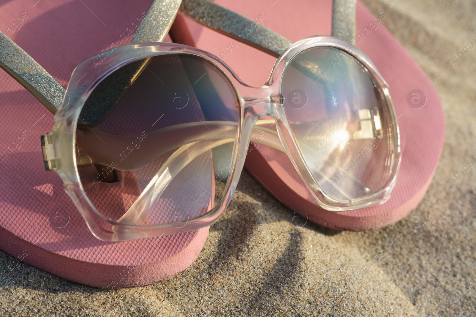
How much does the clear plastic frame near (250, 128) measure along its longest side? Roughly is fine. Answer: 5 inches
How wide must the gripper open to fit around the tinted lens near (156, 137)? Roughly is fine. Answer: 2 inches
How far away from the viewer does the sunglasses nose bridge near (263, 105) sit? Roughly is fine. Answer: 8 inches
